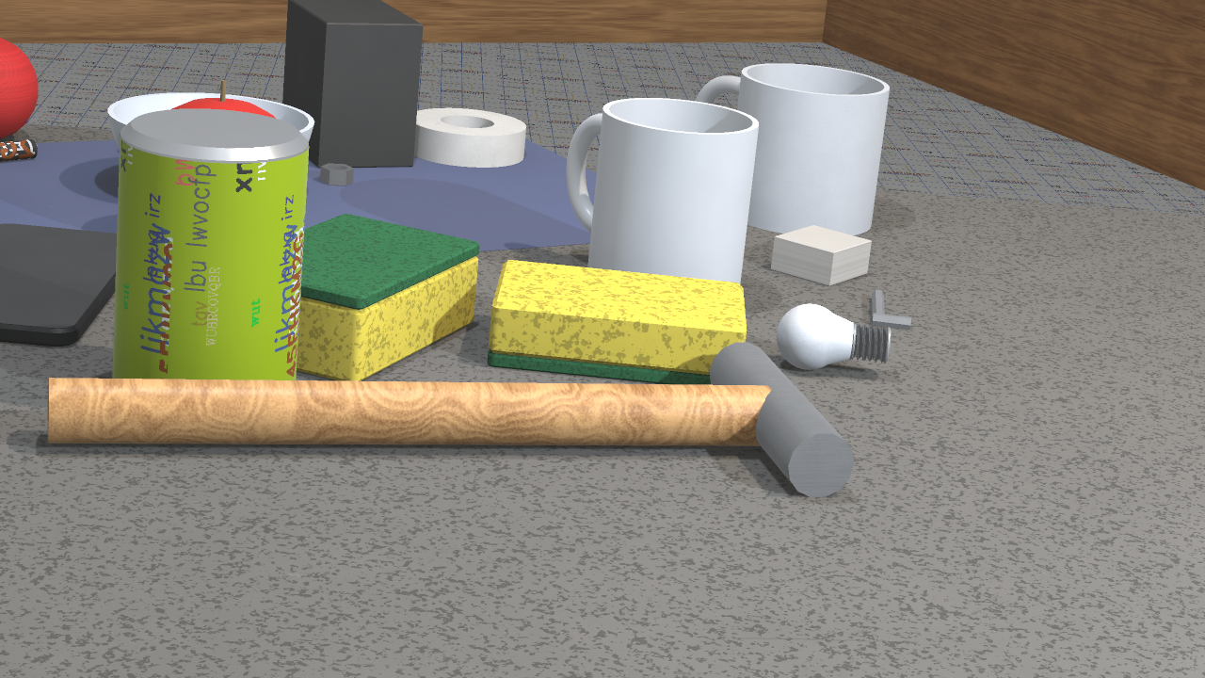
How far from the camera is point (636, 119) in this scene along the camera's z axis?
1.148 metres

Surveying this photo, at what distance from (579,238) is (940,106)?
3677 mm

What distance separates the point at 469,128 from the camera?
53.71 inches

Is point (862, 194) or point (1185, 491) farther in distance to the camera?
point (862, 194)

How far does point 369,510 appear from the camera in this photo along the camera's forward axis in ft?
2.771

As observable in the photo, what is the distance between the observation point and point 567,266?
1.068 m

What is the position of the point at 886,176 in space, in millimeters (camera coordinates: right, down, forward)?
(510, -292, 4156)

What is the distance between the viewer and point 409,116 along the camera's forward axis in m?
1.329

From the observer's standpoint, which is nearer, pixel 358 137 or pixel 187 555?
pixel 187 555

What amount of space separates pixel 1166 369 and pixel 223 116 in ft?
1.529

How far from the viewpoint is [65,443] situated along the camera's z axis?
87.4 centimetres

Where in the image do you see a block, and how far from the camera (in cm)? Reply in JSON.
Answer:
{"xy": [821, 255], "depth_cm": 118.4}

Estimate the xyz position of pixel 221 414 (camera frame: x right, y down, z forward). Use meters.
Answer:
(-0.144, 0.029, 0.878)

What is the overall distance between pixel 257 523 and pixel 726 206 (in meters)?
0.356

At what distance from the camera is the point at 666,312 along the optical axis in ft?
3.330

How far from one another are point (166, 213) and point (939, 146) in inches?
143.88

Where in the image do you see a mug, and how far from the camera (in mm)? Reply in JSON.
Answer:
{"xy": [666, 187], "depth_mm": 1091}

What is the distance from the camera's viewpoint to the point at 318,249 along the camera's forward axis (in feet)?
3.353

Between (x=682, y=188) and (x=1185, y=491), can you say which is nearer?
(x=1185, y=491)
